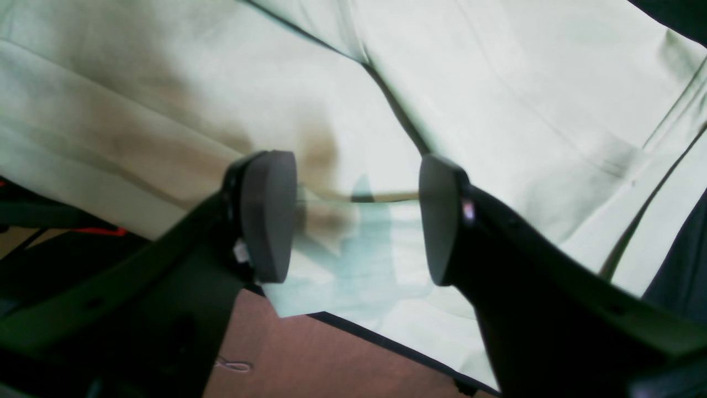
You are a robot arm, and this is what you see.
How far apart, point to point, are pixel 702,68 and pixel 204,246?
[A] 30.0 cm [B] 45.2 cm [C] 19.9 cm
A

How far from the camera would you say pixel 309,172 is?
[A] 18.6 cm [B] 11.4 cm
A

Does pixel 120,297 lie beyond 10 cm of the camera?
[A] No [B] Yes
A

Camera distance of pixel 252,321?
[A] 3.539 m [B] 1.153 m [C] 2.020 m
B

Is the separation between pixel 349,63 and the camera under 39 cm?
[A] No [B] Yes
B

